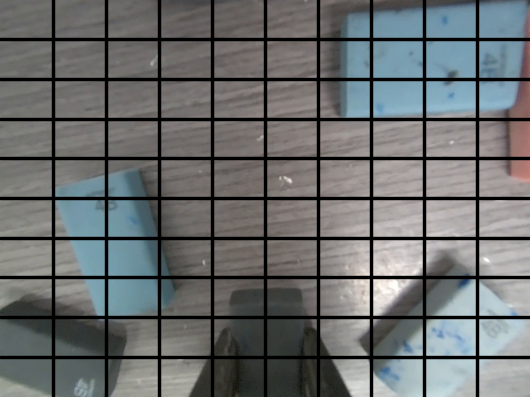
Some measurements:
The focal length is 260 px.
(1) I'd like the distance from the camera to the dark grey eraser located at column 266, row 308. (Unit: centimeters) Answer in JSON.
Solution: {"estimate_cm": 8.1}
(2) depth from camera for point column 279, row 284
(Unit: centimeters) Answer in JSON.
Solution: {"estimate_cm": 8.9}
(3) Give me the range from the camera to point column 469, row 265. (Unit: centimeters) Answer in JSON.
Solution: {"estimate_cm": 8.6}
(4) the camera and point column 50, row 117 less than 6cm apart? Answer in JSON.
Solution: {"estimate": false}
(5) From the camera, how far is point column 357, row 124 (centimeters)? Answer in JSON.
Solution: {"estimate_cm": 7.8}
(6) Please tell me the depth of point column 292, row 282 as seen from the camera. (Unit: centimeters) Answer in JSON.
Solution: {"estimate_cm": 8.9}
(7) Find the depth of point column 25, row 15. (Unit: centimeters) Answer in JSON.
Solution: {"estimate_cm": 7.6}
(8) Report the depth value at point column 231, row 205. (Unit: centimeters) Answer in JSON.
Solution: {"estimate_cm": 8.4}
